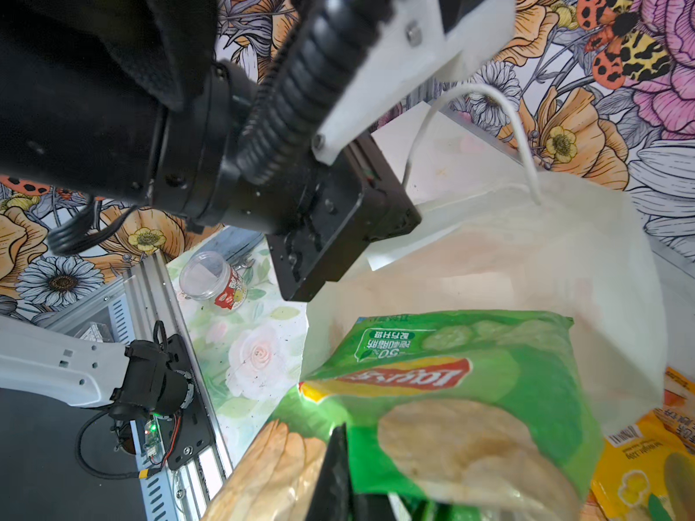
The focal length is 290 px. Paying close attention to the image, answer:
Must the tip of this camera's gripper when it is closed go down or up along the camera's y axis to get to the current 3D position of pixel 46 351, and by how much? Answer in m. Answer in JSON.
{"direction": "down", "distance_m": 0.024}

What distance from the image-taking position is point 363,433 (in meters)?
0.082

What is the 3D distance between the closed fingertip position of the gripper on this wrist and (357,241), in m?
0.069

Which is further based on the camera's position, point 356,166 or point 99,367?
point 99,367

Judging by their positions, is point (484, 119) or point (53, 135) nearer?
point (53, 135)

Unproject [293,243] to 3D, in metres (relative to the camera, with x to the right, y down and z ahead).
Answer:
(-0.025, -0.007, 0.137)

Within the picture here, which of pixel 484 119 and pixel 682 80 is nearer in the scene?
pixel 682 80

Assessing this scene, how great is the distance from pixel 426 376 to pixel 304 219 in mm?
79

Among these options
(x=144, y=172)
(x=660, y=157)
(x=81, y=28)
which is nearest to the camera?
(x=81, y=28)

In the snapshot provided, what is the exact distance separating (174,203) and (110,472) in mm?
547

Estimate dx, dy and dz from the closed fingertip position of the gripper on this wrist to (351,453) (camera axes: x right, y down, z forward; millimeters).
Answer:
(2, -6, -15)

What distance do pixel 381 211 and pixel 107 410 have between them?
1.419ft

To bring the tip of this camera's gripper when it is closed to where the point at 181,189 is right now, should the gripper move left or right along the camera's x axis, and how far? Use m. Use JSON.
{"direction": "left", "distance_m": 0.057}

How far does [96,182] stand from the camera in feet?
0.297

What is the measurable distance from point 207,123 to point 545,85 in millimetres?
625

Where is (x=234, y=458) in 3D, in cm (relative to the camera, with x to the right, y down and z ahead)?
(-16.5, 27.1, 41.4)

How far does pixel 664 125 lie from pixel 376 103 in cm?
53.6

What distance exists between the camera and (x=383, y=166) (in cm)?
13.4

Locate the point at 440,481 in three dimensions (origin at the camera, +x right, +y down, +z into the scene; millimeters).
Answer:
(22, 48, 65)

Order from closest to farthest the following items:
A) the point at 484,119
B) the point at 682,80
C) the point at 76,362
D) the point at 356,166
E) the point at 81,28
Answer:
the point at 81,28 → the point at 356,166 → the point at 76,362 → the point at 682,80 → the point at 484,119

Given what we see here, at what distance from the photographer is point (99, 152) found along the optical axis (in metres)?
0.086

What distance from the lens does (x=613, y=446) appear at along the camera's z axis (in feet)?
0.997

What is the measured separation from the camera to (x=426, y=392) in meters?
0.097

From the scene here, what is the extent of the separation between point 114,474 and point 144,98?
1.869ft

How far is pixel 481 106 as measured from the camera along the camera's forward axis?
0.659m

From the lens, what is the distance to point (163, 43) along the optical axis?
71mm

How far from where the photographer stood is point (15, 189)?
1.505 ft
